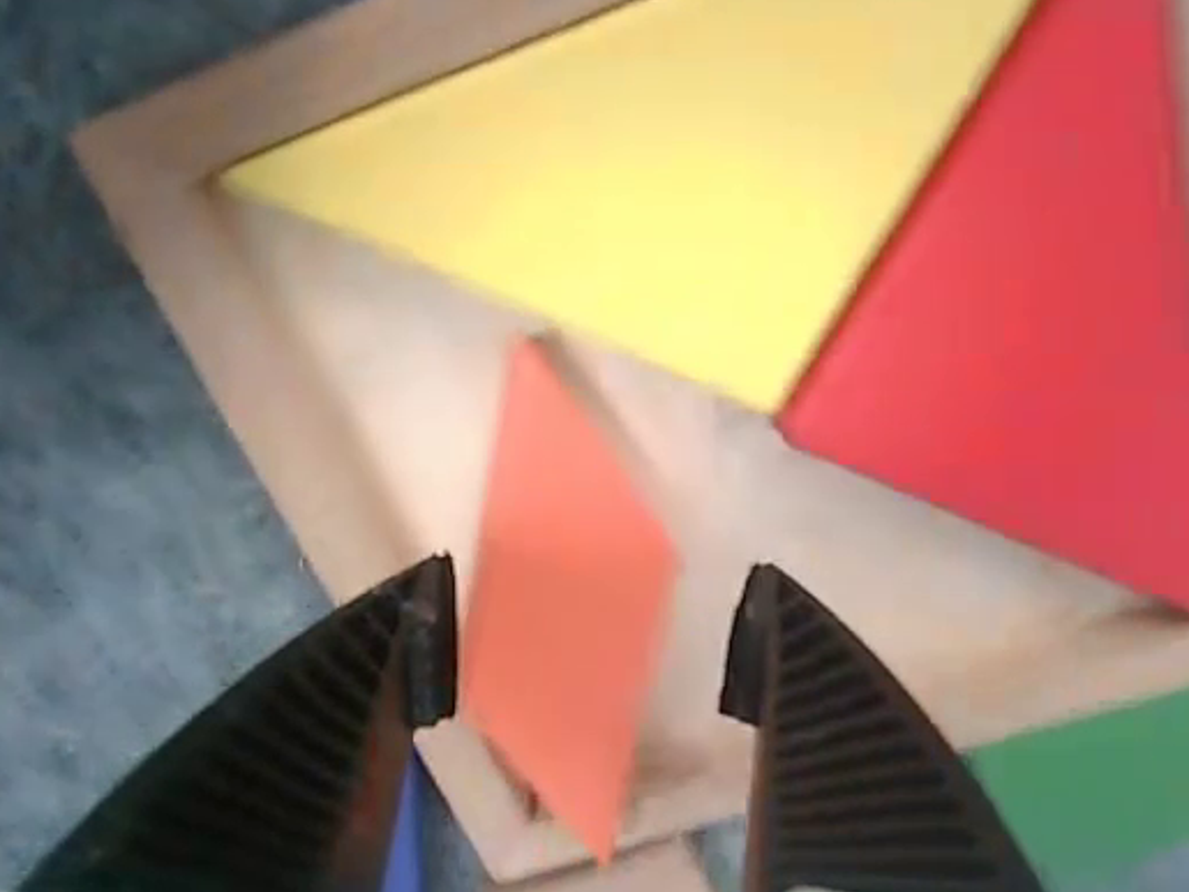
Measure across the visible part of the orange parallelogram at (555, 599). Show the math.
True size ~ 2.8 cm
Edges: (473, 587), (669, 617)
Size in the image = sqrt((669 - 473)**2 + (617 - 587)**2) = 198 px
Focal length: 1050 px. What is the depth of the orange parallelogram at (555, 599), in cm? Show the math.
Depth = focal length * true size / size in the image = 1050 * 2.8 / 198 = 14.8 cm
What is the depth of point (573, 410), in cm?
13.3
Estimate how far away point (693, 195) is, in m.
0.12
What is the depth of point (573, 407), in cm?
13.3
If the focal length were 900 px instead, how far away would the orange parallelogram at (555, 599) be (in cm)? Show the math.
Depth = focal length * true size / size in the image = 900 * 2.8 / 198 = 12.7 cm
